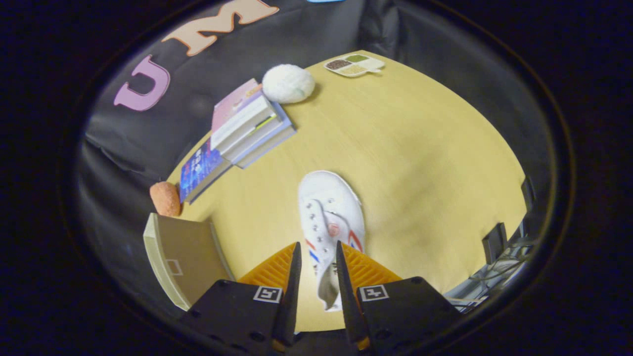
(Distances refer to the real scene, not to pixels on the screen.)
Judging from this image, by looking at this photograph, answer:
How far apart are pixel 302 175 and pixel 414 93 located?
35.2cm

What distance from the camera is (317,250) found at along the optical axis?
0.198 m

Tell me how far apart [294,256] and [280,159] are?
26.0 cm

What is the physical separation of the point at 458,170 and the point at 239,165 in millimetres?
472

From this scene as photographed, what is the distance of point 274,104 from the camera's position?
34.4 centimetres

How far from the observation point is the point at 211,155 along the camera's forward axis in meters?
0.384

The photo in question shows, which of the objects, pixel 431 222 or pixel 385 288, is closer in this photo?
pixel 385 288

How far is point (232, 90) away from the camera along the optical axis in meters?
0.472

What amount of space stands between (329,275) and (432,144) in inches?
12.23

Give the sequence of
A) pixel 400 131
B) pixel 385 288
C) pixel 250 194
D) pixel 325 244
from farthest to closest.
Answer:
pixel 250 194 → pixel 400 131 → pixel 325 244 → pixel 385 288

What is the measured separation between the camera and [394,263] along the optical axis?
21.6 centimetres

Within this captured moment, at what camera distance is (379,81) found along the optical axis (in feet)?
1.066

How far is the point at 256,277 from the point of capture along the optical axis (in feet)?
0.270

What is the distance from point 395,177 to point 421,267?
18.8 centimetres

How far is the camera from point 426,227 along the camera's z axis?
21.9 centimetres

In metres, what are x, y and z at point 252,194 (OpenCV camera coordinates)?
(-0.147, 0.025, 0.333)

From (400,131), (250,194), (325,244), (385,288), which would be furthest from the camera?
(250,194)

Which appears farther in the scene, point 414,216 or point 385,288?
point 414,216

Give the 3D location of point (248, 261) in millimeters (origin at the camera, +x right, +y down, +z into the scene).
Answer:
(-156, 194, 292)

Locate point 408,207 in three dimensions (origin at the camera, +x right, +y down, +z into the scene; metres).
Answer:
(0.145, 0.044, 0.238)

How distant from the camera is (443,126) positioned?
0.245m
